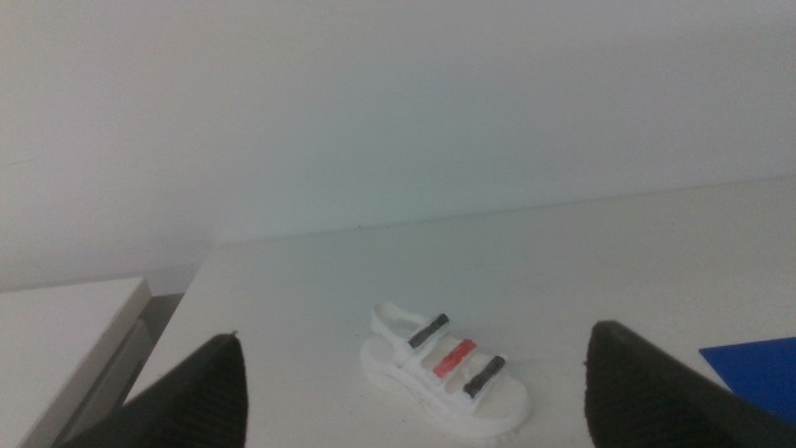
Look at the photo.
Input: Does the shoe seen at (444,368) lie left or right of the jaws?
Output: Right
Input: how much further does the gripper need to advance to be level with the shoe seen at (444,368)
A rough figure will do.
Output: 20 centimeters
